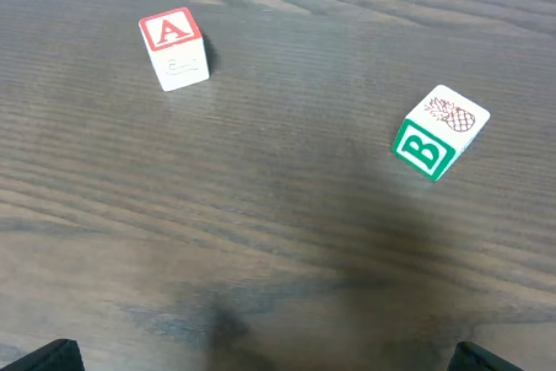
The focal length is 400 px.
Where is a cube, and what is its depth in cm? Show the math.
Pixel: (447, 118)
Endpoints: (413, 110), (464, 150)
Size in pixels = √((464 − 413)² + (150 − 110)²) = 65 px
True size ≈ 3.1 cm
Distance from the camera = focal length × true size ÷ size in pixels = 400 × 3.1 ÷ 65 = 19.1 cm
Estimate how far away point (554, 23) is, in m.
0.262
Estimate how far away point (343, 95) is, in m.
0.241
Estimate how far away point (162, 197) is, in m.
0.213
